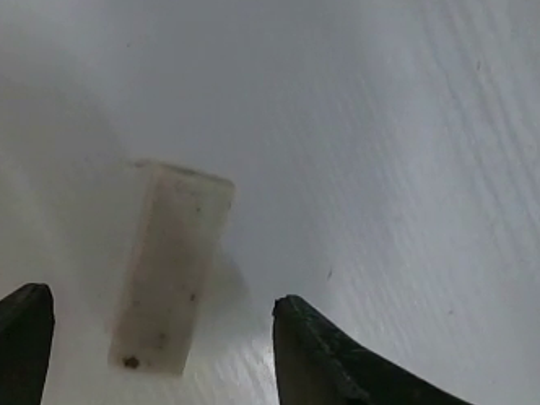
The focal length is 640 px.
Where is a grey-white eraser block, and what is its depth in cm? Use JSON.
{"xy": [173, 265], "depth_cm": 16.1}
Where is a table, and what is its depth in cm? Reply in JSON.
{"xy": [397, 85], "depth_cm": 15.8}
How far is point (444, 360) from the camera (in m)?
0.175
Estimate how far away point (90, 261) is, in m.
0.171
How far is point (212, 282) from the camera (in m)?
0.171
